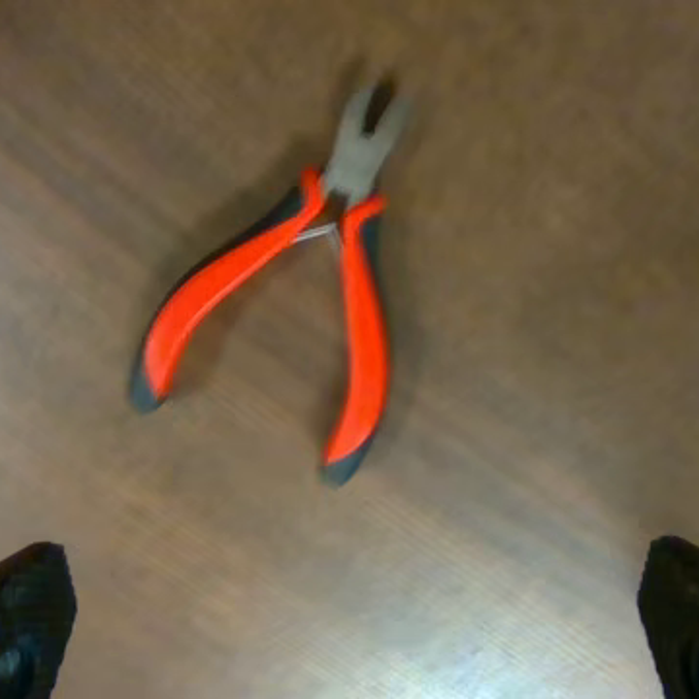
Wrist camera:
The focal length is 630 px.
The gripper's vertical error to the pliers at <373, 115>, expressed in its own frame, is 2 in up.
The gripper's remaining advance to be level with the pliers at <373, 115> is 5 in.
